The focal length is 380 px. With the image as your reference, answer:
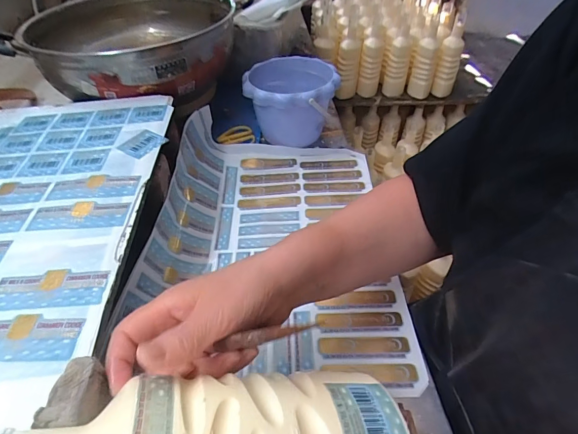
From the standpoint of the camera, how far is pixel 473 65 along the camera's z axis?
5.031 ft

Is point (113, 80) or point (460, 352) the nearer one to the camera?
point (460, 352)

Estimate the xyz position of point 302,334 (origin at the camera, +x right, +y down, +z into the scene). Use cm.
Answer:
(1.4, 12.5, 39.9)

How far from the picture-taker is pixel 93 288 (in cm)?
30.0

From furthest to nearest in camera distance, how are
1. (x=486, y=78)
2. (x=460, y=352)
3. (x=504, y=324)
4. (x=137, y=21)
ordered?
(x=486, y=78), (x=137, y=21), (x=460, y=352), (x=504, y=324)

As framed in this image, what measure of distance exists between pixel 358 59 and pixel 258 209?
3.088 ft

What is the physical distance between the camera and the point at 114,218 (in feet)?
1.157

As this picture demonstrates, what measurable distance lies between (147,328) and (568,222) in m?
0.271

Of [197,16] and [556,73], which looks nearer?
[556,73]

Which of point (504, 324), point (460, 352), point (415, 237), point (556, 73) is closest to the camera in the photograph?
point (556, 73)

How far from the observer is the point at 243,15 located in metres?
0.718

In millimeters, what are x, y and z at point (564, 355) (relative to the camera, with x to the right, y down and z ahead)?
(158, 80, 220)

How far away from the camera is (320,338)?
398mm

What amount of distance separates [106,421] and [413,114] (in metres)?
1.371

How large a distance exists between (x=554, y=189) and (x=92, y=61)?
1.687 ft

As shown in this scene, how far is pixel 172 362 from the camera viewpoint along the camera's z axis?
22.0 centimetres

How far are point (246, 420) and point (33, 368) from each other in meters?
0.161

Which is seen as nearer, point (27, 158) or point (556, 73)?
point (556, 73)

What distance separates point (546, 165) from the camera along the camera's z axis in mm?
227

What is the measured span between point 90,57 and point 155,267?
11.16 inches

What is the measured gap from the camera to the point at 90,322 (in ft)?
0.911

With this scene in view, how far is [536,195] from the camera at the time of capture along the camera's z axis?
9.25 inches

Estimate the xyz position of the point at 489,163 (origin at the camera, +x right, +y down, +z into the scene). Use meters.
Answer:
(0.146, -0.039, 0.276)
